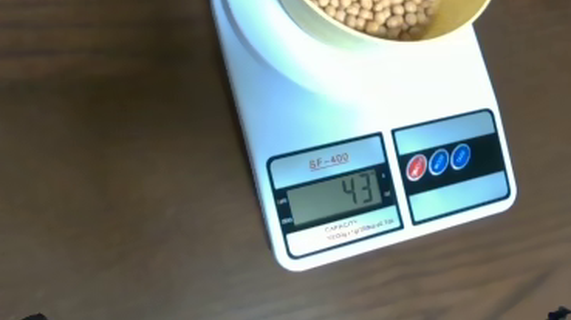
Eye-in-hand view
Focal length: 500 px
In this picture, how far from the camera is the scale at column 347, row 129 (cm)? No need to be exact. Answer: 27 cm from the camera.
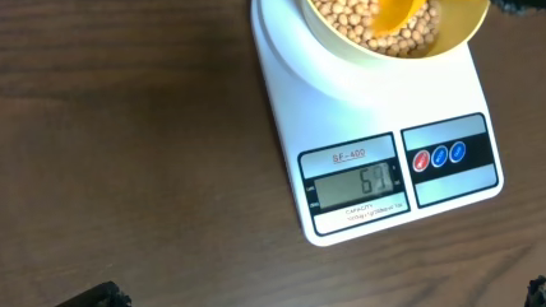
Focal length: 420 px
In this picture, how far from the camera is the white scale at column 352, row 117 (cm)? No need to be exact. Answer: 27 cm from the camera.
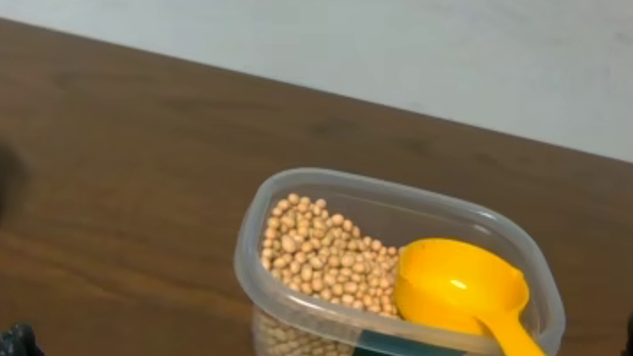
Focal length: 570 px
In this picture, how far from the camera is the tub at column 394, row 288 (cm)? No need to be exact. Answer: 30 cm from the camera.
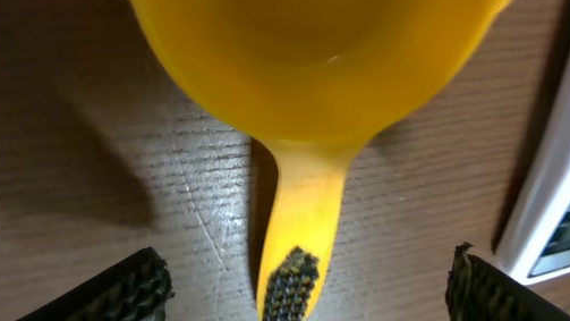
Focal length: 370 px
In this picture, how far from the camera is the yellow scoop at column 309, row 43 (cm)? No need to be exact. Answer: 9 cm from the camera.
